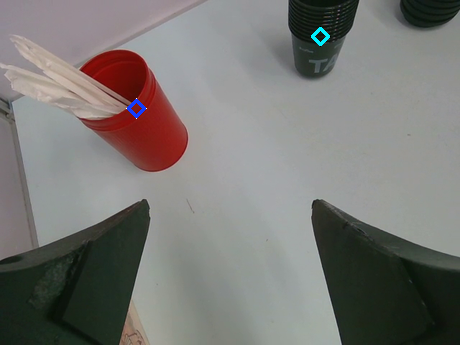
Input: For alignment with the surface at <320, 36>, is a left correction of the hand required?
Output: no
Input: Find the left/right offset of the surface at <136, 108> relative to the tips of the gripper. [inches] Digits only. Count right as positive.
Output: -4.3
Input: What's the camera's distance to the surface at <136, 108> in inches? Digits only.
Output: 12.8
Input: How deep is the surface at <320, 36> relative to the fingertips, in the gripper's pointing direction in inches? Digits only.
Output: 11.6
